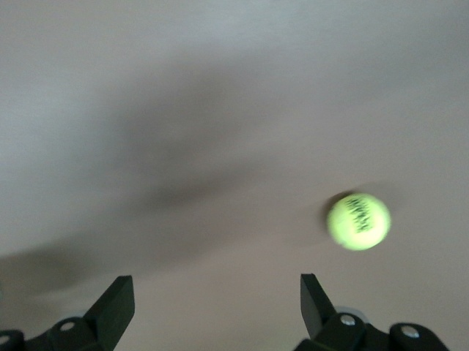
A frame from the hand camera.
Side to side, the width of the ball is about 3.0 inches.
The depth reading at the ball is 13.3 inches.
